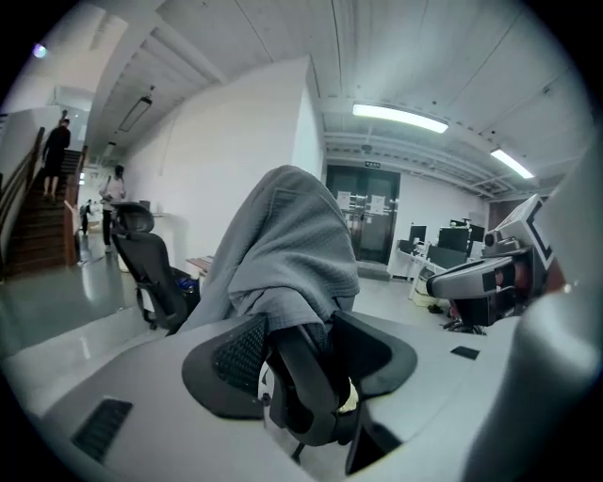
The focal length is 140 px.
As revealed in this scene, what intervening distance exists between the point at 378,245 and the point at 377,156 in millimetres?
2172

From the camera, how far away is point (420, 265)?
202.2cm

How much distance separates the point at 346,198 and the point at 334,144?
1.324 metres

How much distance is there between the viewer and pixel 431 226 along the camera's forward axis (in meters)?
2.855

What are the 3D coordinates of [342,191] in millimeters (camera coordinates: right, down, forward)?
(1087, -1306, 3444)

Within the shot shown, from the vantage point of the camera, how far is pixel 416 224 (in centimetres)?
297.3

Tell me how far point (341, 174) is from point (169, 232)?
3.730m

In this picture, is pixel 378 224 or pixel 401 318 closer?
pixel 401 318

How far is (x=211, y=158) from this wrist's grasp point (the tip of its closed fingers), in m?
1.639

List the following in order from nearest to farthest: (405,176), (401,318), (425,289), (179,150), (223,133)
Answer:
(223,133) < (179,150) < (401,318) < (425,289) < (405,176)

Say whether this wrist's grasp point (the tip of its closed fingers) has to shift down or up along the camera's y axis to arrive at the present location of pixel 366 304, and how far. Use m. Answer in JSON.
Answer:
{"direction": "down", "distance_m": 0.903}

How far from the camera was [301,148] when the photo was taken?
45.01 inches

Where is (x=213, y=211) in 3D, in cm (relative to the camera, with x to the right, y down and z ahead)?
(-80.9, -29.3, 120.1)

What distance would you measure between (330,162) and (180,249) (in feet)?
11.839

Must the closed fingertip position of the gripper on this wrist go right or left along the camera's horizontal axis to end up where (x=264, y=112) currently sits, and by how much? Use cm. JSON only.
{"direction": "left", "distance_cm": 32.6}

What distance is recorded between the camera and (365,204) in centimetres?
334.4

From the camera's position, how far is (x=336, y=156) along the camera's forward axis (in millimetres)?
2899

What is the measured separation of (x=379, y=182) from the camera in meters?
3.180

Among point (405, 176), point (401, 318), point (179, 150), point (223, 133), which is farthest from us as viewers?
point (405, 176)

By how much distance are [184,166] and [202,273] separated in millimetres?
1398

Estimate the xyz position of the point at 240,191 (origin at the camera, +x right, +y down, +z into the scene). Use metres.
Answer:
(-0.497, -0.430, 1.111)

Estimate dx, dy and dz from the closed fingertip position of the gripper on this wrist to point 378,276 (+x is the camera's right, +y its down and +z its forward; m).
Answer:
(1.888, 0.767, 3.039)

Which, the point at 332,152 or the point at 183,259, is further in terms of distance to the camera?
the point at 332,152

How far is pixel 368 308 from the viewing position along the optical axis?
1.880 metres

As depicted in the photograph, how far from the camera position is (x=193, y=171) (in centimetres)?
123.5

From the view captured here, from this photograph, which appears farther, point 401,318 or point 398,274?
point 398,274

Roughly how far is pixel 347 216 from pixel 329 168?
1353 millimetres
